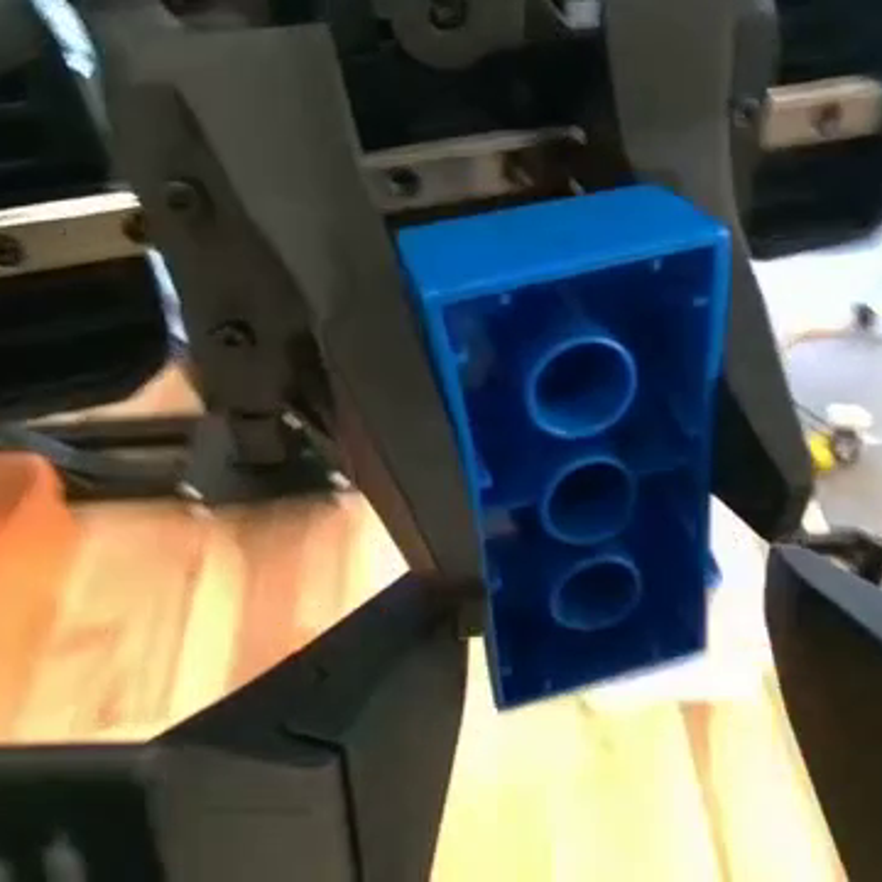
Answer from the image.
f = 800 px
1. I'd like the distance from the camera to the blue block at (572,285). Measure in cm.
9
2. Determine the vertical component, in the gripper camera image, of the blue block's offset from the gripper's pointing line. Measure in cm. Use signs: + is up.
+4
